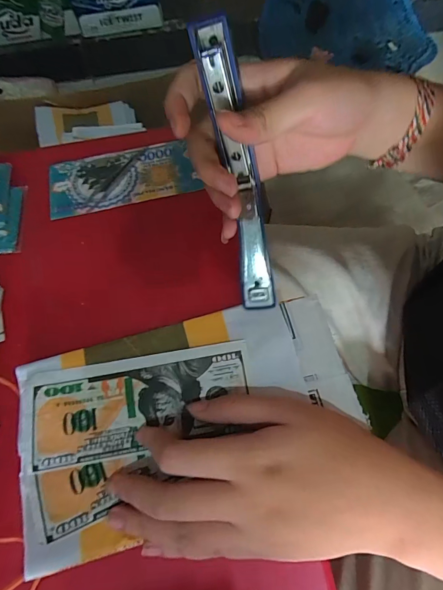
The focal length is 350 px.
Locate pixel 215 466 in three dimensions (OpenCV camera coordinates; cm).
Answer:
(-0.3, 9.0, 18.5)

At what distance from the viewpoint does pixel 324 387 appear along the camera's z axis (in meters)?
0.240

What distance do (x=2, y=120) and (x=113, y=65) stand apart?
523 millimetres

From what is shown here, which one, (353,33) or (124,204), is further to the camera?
(353,33)

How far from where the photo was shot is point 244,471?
0.183 m

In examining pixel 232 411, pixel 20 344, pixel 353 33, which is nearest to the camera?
pixel 232 411

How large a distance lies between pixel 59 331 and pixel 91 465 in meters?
0.099

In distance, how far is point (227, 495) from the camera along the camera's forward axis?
0.597 feet

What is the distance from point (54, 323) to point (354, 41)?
1.284 meters

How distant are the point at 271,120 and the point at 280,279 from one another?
18.6 cm

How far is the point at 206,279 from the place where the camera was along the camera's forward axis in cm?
27.2

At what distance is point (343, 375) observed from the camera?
0.242 metres

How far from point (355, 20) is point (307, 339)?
1.219 metres

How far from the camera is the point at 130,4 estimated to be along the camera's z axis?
95.8 cm

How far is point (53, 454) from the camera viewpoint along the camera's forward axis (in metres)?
0.222

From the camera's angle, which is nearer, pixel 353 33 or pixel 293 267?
pixel 293 267

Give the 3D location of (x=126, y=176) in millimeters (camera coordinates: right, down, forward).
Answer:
(-85, -107, 313)

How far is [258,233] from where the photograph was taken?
0.244 m

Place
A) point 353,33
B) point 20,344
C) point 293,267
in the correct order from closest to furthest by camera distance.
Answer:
1. point 20,344
2. point 293,267
3. point 353,33

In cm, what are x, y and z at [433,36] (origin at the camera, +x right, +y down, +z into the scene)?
(67.7, -82.6, 109.8)

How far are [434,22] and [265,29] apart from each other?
55.7 centimetres

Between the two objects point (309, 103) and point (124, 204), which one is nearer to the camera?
point (309, 103)

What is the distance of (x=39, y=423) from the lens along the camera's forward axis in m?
0.228
